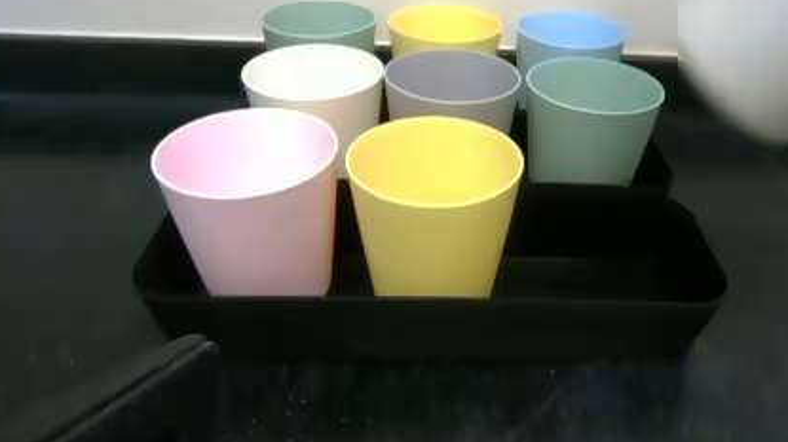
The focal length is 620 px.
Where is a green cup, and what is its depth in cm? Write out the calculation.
Pixel: (612, 126)
Edge pixels: (529, 118), (654, 123)
Span in pixels = √((654 - 529)² + (123 - 118)²) = 125 px
True span ≈ 6.9 cm
Depth = focal length · true span / span in pixels = 620 · 6.9 / 125 = 34.2 cm
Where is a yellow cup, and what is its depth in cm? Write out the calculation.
Pixel: (433, 165)
Edge pixels: (432, 294), (435, 117)
Span in pixels = √((435 - 432)² + (294 - 117)²) = 177 px
True span ≈ 8.1 cm
Depth = focal length · true span / span in pixels = 620 · 8.1 / 177 = 28.4 cm
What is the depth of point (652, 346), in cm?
28.4
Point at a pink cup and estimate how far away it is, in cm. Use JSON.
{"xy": [243, 164], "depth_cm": 29.0}
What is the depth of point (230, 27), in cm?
48.0
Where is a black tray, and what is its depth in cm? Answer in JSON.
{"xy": [612, 283], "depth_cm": 33.9}
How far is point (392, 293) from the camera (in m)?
0.276
